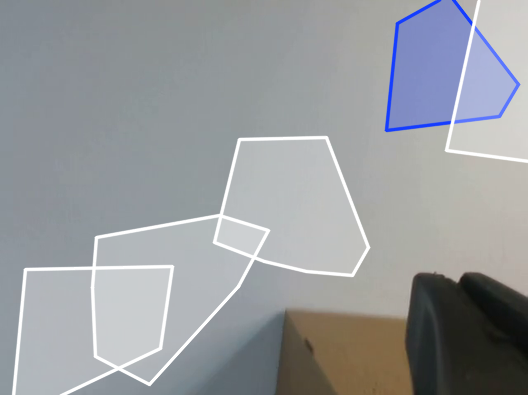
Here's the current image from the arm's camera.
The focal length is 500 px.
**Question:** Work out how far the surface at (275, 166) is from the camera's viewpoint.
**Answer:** 21.3 inches

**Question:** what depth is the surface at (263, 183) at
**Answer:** 21.2 inches

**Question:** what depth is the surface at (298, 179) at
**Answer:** 21.5 inches

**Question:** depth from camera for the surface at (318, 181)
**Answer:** 21.6 inches

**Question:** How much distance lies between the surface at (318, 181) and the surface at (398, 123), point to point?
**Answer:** 4.4 inches

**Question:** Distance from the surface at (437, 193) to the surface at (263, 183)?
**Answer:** 8.0 inches

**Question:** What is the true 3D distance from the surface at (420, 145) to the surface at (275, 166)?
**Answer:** 6.6 inches

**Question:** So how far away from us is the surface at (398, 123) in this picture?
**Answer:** 22.0 inches

